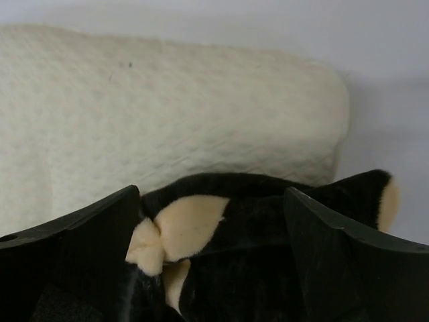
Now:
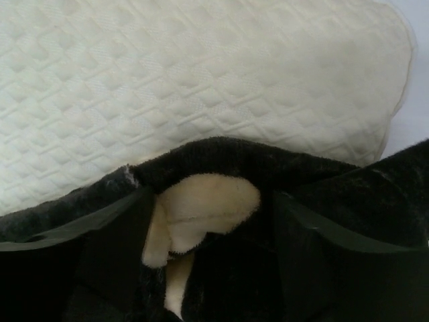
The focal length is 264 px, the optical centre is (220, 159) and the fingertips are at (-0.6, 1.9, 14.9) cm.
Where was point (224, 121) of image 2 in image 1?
[203, 161]
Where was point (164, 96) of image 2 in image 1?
[158, 147]
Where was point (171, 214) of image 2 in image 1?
[164, 231]
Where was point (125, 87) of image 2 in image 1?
[134, 142]
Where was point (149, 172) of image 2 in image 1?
[150, 199]
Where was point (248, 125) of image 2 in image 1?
[219, 163]
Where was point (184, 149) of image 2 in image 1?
[173, 183]
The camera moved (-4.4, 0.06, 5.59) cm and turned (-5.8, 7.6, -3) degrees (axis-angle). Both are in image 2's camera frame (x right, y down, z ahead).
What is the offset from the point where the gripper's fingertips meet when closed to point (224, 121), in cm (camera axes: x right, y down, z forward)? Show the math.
In image 1: (203, 161)
Lens distortion: small
Corrected for the turn = (203, 161) rotated by (5.8, -7.6, 3) degrees = (168, 132)
Disparity in x = 168 - 224 = -56 px
Pixels from centre = 168 - 220 = -52 px
Depth = (focal length * move right - pixels from centre * move ahead) / disparity = (264 * (-4.4) - (-52) * 5.59) / (-56) = (-1161.6 - (-290.68)) / (-56) = -870.92 / (-56) = 15.6 cm
Right of the camera = (x - centre x) * depth / focal length = (224 - 220) * 15.6 / 264 = 0.2 cm
Down from the camera = (y - centre y) * depth / focal length = (121 - 159) * 15.6 / 264 = -2.2 cm
From the fingertips = (right, down, depth) - fingertips = (0.2, -2.2, 15.6) - (-0.6, 1.9, 14.9) = (0.8, -4.1, 0.7) cm
Would closing now pinch that exact spot? no
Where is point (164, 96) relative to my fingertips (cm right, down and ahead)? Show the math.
In image 1: (158, 147)
Lens distortion: small
Corrected for the turn = (158, 147) rotated by (5.8, -7.6, 3) degrees = (120, 115)
Disparity in x = 120 - 164 = -44 px
Pixels from centre = 120 - 220 = -100 px
Depth = (focal length * move right - pixels from centre * move ahead) / disparity = (264 * (-4.4) - (-100) * 5.59) / (-44) = (-1161.6 - (-559)) / (-44) = -602.6 / (-44) = 13.7 cm
Right of the camera = (x - centre x) * depth / focal length = (164 - 220) * 13.7 / 264 = -2.9 cm
Down from the camera = (y - centre y) * depth / focal length = (96 - 159) * 13.7 / 264 = -3.3 cm
From the fingertips = (right, down, depth) - fingertips = (-2.9, -3.3, 13.7) - (-0.6, 1.9, 14.9) = (-2.3, -5.2, -1.2) cm
Would closing now pinch that exact spot? no
